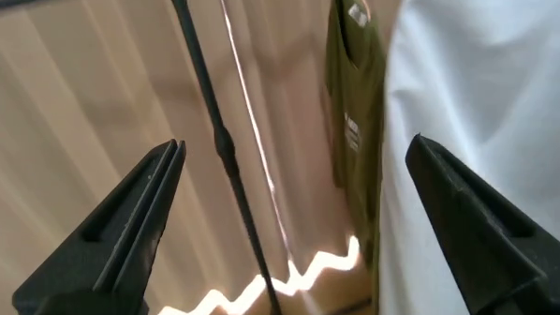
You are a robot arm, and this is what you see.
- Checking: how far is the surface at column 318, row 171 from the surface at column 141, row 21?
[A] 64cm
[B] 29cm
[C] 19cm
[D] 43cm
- A
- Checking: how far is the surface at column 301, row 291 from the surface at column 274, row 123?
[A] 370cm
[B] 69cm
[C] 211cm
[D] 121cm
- B
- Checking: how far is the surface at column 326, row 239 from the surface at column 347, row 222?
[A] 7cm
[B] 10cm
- B
